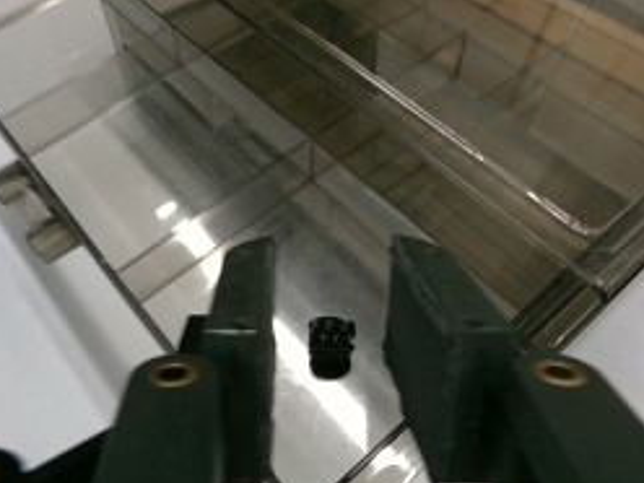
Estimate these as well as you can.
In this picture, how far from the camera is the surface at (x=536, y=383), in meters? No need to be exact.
The depth is 0.07 meters.

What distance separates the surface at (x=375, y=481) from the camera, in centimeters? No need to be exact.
That's 10 centimeters.

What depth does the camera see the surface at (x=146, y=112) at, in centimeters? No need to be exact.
The camera is 29 centimeters from the surface at (x=146, y=112).

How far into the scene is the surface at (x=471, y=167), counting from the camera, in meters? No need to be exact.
Roughly 0.13 meters from the viewpoint.

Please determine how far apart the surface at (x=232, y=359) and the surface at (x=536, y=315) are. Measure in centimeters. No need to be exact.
Roughly 7 centimeters in a straight line.

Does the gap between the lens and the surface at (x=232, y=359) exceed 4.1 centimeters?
Yes.

